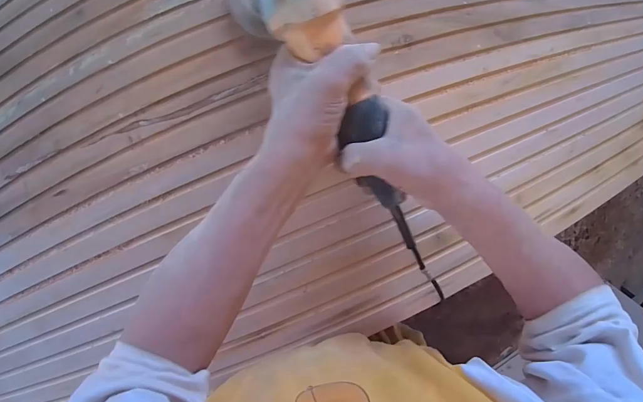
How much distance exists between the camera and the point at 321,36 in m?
0.312

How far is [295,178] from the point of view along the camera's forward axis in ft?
1.019

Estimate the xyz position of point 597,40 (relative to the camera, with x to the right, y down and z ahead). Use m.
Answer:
(0.452, -0.268, 0.474)

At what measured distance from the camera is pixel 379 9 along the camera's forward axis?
41.1 centimetres

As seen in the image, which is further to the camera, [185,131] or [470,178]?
[185,131]

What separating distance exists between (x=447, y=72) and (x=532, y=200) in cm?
22.5

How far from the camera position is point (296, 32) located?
1.023ft

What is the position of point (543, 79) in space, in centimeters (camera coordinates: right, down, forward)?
(31.7, -17.7, 46.8)

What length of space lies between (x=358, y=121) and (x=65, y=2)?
37.7cm

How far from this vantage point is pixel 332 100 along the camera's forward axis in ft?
0.983

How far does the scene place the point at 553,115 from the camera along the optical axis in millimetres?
480

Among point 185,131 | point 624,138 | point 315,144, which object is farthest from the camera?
point 624,138

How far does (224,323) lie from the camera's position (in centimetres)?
32.4

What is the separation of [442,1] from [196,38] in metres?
0.301

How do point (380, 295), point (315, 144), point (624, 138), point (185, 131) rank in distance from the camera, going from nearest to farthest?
1. point (315, 144)
2. point (185, 131)
3. point (380, 295)
4. point (624, 138)

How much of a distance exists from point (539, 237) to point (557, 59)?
0.339 metres

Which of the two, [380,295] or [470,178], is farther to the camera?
[380,295]

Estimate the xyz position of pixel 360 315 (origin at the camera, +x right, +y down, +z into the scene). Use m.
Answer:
(0.048, 0.144, 0.468)

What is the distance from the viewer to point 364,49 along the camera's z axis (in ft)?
1.015

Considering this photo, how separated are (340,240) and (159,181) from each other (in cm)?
22.0

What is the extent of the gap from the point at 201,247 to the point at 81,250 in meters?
0.206

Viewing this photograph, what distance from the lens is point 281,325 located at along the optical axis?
1.482 ft

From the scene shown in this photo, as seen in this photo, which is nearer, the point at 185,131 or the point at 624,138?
the point at 185,131
